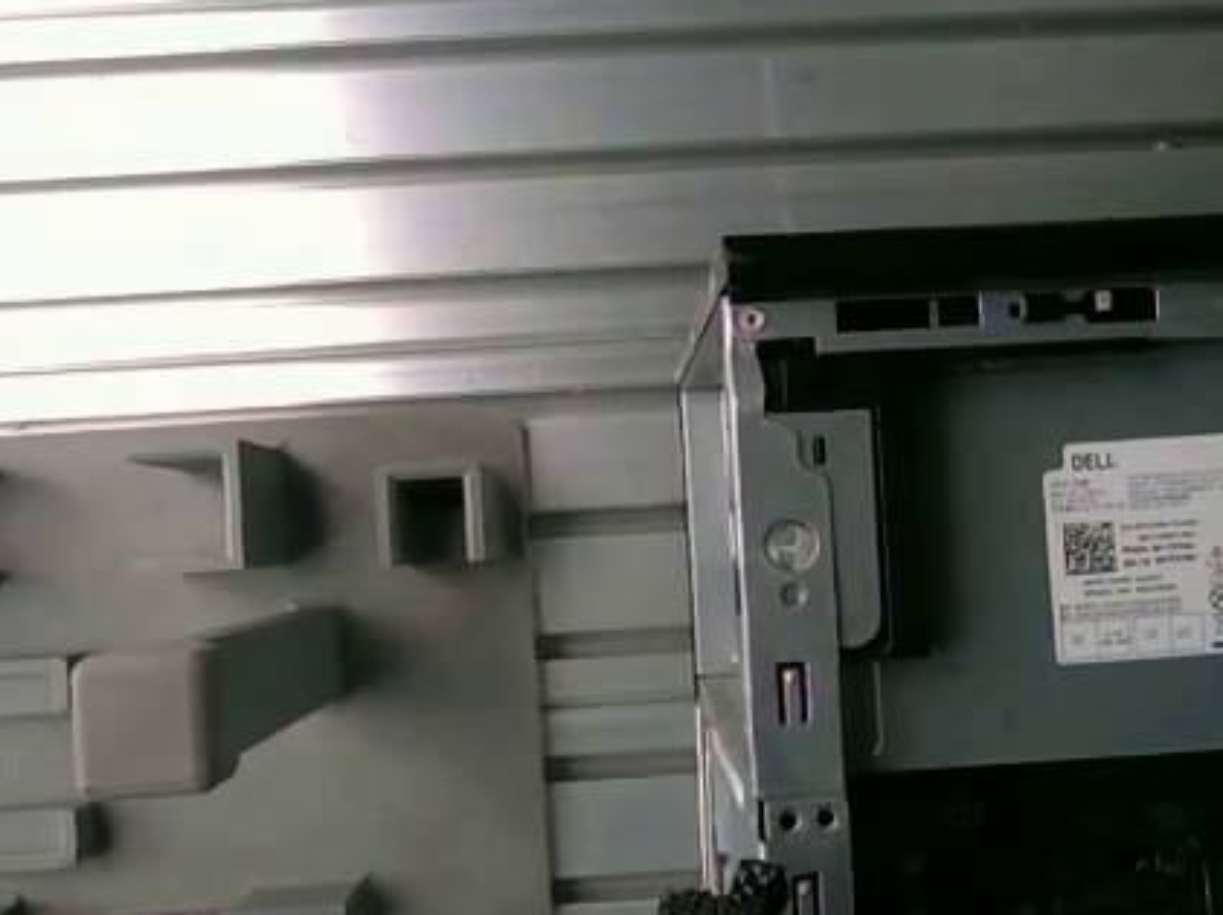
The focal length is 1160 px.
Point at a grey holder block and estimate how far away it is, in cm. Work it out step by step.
Location: (167, 716)
Edges: (194, 639), (225, 780)
Apparent size = √((225 - 194)² + (780 - 639)²) = 144 px
Real size ≈ 3.0 cm
Depth = focal length · real size / apparent size = 1160 · 3.0 / 144 = 24.2 cm
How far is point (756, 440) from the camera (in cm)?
20.8
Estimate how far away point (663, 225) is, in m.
0.381
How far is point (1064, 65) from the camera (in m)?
0.384
